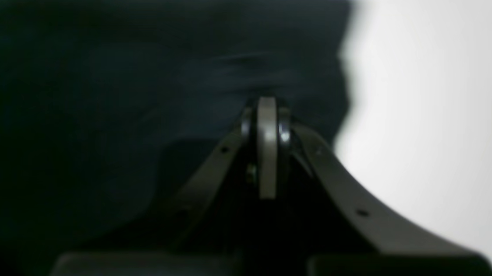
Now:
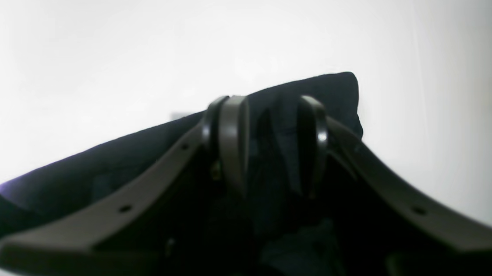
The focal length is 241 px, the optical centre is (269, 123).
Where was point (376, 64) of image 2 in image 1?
[483, 61]
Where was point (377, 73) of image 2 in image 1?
[483, 71]
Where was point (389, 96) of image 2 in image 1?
[489, 99]
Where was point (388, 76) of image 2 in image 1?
[491, 80]
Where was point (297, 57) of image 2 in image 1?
[417, 18]
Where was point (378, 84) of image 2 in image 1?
[482, 82]
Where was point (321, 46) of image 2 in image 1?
[439, 19]
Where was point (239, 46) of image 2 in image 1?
out of view
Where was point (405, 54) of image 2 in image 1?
out of view
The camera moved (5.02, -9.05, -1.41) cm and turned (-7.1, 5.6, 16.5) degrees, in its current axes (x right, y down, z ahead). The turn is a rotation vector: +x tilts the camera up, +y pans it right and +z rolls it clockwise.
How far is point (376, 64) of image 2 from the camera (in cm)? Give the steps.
In image 1: (483, 61)
Lens distortion: small
Without the rotation = (483, 61) rotated by (7.1, -5.6, -16.5) degrees = (425, -21)
Disparity in y = -21 - 64 = -85 px
Pixels from centre = -21 - 123 = -144 px
Depth = (focal length * move down - pixels from centre * move ahead) / disparity = (241 * (-9.05) - (-144) * (-1.41)) / (-85) = (-2181.05 - 203.04) / (-85) = -2384.09 / (-85) = 28.0 cm
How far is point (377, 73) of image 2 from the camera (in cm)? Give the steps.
In image 1: (483, 71)
Lens distortion: small
Without the rotation = (483, 71) rotated by (7.1, -5.6, -16.5) degrees = (427, -11)
Disparity in y = -11 - 73 = -84 px
Pixels from centre = -11 - 123 = -134 px
Depth = (focal length * move down - pixels from centre * move ahead) / disparity = (241 * (-9.05) - (-134) * (-1.41)) / (-84) = (-2181.05 - 188.94) / (-84) = -2369.99 / (-84) = 28.2 cm
